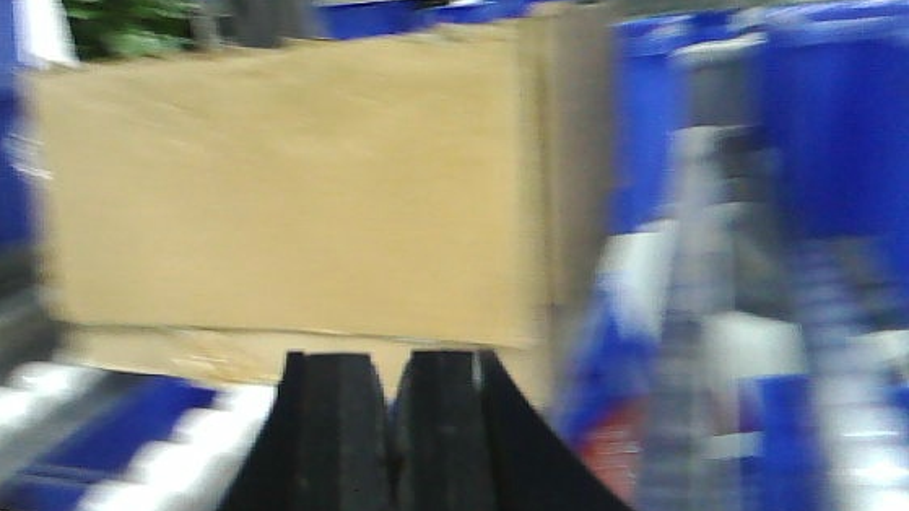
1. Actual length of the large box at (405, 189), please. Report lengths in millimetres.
Lengthwise, the large box at (405, 189) comes in at around 404 mm.
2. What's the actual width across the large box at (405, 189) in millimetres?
The true width of the large box at (405, 189) is 158 mm.
